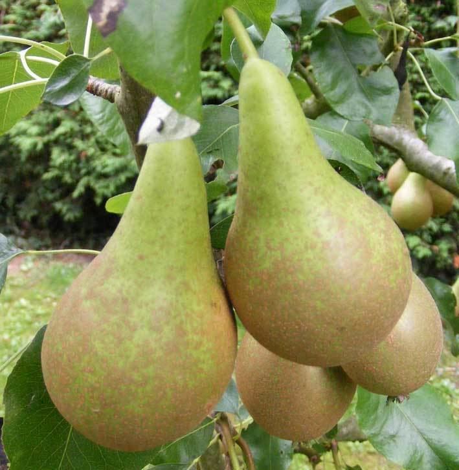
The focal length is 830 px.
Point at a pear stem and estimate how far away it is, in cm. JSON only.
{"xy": [240, 33], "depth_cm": 27.8}
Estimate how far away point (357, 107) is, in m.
0.497
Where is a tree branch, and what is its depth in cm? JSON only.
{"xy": [103, 89], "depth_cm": 38.3}
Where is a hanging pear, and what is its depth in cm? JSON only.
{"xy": [145, 317], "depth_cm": 26.8}
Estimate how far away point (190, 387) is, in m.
0.274
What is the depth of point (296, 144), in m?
0.282
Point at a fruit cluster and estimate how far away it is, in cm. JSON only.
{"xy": [274, 287], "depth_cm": 27.5}
